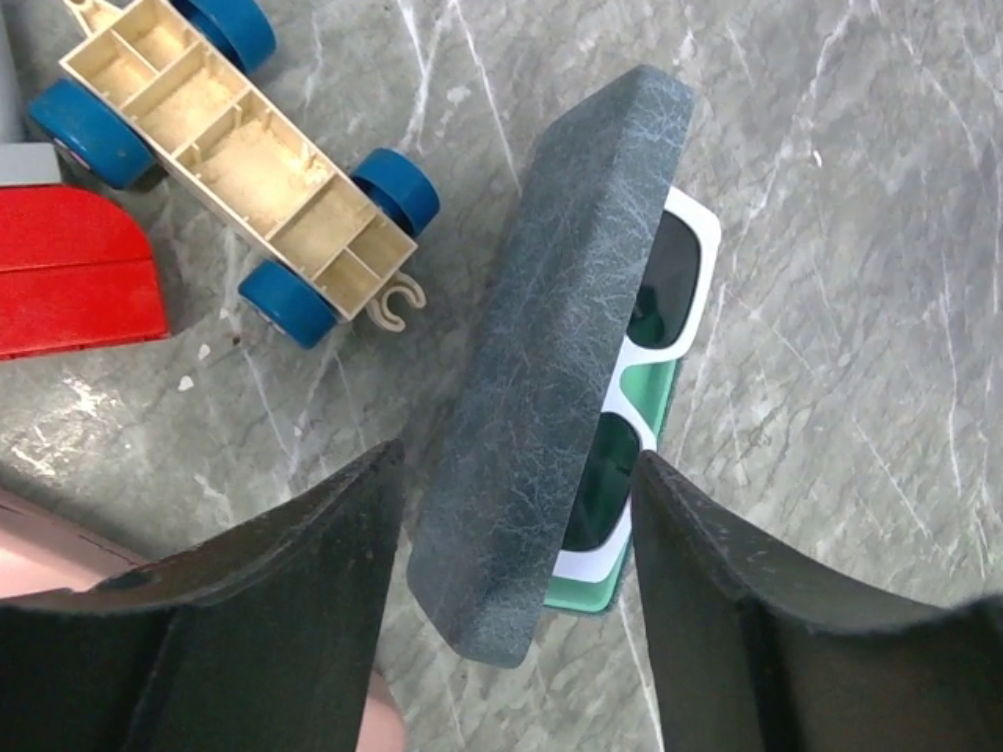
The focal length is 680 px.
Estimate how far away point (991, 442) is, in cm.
38.0
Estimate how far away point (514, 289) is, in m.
0.20
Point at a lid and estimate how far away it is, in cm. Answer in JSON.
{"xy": [519, 426], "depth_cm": 16.8}
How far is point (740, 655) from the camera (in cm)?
6.5
